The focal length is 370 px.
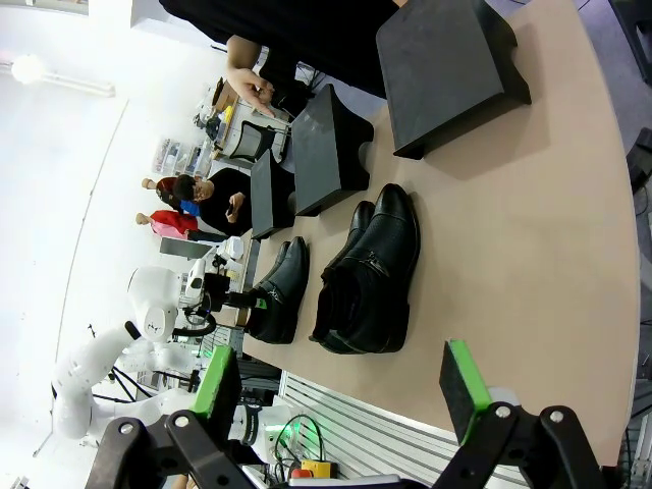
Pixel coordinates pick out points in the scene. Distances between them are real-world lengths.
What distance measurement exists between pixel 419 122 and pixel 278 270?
53.9cm

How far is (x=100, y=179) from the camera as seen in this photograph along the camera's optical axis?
4459 millimetres

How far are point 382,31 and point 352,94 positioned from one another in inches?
89.84

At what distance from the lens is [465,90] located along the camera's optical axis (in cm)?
40.7

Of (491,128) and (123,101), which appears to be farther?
(123,101)

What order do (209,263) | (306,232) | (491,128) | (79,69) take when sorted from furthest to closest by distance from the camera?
(79,69) → (306,232) → (209,263) → (491,128)

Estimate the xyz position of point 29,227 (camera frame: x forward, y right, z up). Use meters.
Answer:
(3.707, -3.928, 0.318)

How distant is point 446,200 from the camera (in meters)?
0.504

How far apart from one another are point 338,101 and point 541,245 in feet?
1.736

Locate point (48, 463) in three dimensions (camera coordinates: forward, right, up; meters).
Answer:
(2.750, -3.129, -2.372)

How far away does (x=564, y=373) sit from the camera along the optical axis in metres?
0.283

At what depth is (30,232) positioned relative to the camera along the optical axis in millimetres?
3700

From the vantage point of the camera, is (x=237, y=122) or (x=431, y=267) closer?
(x=431, y=267)

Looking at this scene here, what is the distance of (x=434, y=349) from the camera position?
453 millimetres

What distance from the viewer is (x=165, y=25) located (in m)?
3.650

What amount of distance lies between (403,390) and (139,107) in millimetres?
6026

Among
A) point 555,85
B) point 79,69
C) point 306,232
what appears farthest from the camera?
point 79,69

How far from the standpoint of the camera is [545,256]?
13.32 inches

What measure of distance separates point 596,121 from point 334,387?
1.926 feet

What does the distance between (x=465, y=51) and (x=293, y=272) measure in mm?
622

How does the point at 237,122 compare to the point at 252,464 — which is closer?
the point at 252,464

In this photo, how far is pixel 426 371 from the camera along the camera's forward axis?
1.492ft

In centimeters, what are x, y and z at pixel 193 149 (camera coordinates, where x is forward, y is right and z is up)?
(543.5, -212.9, 163.0)
